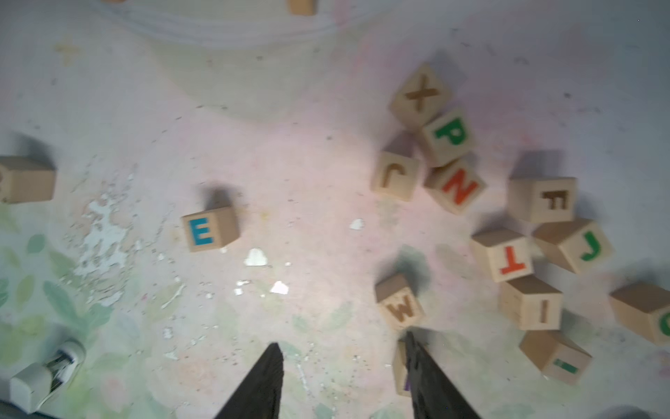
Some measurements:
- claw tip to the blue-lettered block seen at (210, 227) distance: 15 cm
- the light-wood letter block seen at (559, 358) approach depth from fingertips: 6 cm
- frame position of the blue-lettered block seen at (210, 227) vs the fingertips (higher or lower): Higher
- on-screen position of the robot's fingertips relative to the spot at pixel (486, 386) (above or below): Above
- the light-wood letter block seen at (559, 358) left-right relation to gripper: Right
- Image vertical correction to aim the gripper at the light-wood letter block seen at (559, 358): Down
